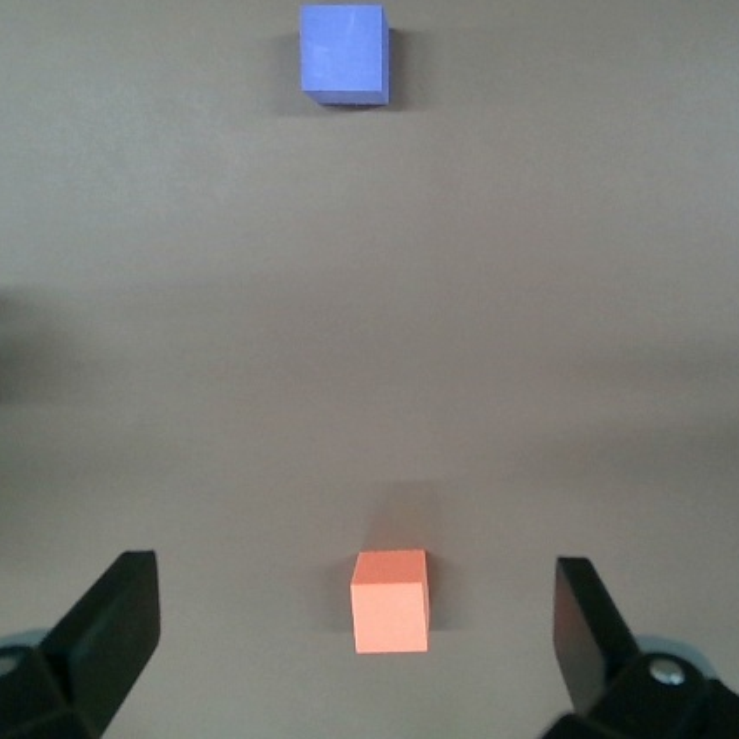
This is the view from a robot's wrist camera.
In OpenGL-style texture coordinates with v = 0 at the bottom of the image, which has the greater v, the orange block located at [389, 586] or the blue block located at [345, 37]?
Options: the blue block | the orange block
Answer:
the blue block
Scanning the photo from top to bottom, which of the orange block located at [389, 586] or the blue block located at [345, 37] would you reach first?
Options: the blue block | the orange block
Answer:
the blue block
